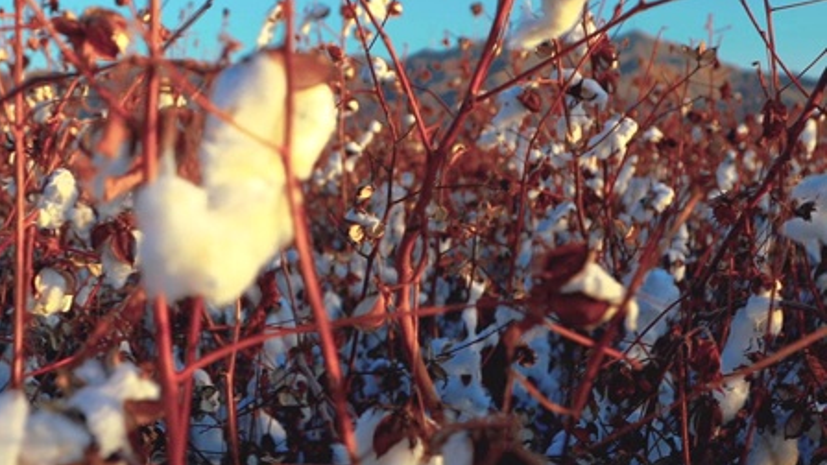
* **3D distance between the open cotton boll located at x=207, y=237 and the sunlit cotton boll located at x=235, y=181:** 3 cm.
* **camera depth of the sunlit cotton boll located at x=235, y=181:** 68 cm.
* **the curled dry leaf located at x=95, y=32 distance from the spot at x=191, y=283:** 14 cm.
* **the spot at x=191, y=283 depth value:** 67 cm.
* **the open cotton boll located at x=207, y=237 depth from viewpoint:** 66 cm.
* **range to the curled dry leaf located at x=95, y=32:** 74 cm.
